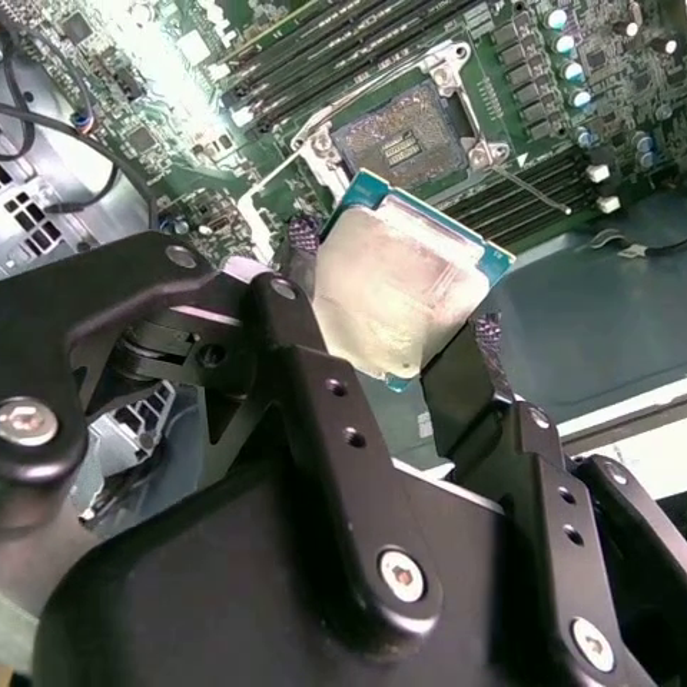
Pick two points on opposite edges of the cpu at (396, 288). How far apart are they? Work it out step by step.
Physical span: about 4.1 cm
Endpoints: (321, 243), (458, 326)
Apparent span = sqrt((458 - 321)^2 + (326 - 243)^2) = 160 px
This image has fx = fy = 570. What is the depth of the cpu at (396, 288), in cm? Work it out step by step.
Distance = focal length * physical span / apparent span = 570 * 4.1 / 160 = 14.6 cm
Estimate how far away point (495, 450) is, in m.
0.116
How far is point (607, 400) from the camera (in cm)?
22.4
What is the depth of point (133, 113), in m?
0.301
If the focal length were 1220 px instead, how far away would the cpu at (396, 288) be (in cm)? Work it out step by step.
Distance = focal length * physical span / apparent span = 1220 * 4.1 / 160 = 31.3 cm
